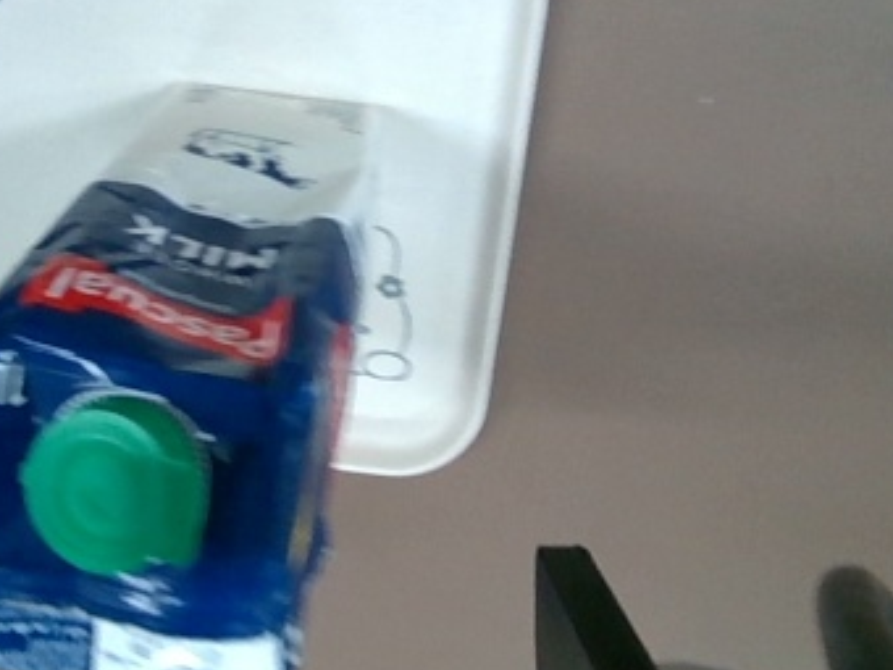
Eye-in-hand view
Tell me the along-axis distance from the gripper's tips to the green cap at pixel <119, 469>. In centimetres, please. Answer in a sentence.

Along the tool axis, the green cap at pixel <119, 469> sits beyond the tool tip by 1.7 cm.

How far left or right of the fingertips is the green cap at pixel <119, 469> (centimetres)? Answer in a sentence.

Laterally, the green cap at pixel <119, 469> lies away from the gripper tips by 2.2 cm left.

